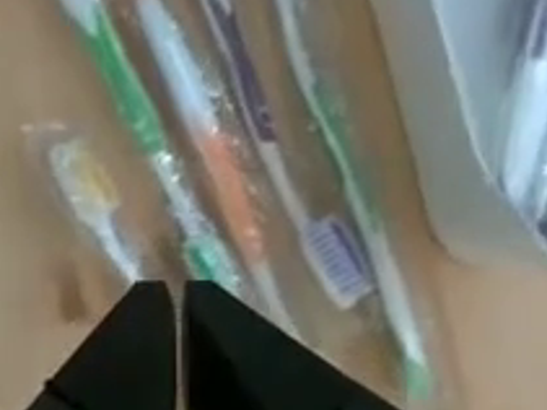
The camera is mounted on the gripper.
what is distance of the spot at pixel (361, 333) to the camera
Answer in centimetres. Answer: 31.5
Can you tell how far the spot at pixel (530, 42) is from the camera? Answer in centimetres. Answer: 31.7
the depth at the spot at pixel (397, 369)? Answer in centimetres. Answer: 31.8
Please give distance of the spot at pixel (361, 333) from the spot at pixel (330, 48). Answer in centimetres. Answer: 10.6
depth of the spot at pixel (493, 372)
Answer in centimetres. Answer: 33.2
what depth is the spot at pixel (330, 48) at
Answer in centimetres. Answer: 32.8
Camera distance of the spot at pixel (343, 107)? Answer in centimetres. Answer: 32.6
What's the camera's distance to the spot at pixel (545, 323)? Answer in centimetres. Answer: 34.0
